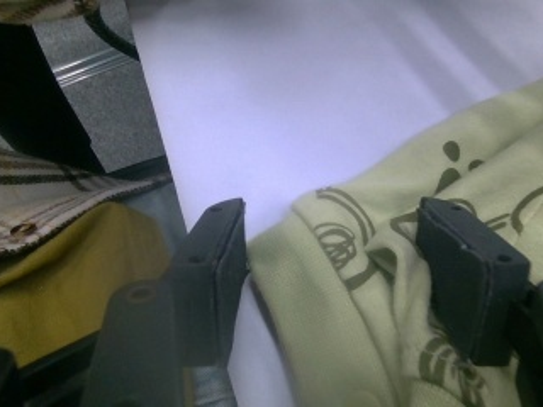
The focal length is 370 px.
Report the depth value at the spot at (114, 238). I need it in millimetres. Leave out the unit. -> 224
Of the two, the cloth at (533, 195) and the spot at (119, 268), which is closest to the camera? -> cloth at (533, 195)
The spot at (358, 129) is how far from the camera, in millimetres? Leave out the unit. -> 135
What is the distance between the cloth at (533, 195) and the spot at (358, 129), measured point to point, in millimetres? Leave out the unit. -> 62
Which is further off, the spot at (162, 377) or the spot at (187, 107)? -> spot at (187, 107)
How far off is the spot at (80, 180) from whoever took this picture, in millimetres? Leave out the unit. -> 276
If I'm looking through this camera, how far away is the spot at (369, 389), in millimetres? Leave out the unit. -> 75
